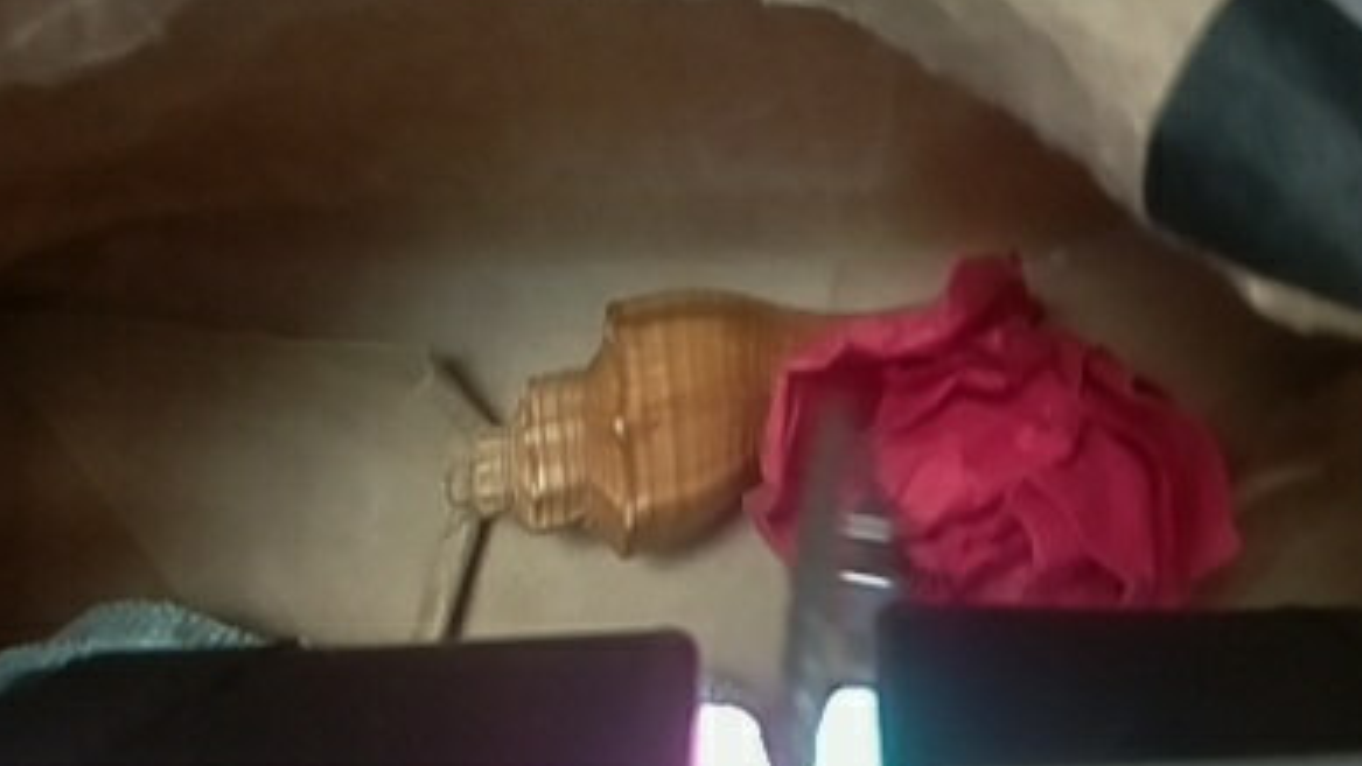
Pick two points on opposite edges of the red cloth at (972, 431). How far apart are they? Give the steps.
Actual size ≈ 5.6 cm
Endpoints: (767, 424), (1208, 439)
Size in the image = √((1208 - 767)² + (439 - 424)²) = 441 px
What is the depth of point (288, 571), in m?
0.175
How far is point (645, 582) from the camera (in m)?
0.173
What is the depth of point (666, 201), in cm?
17.3
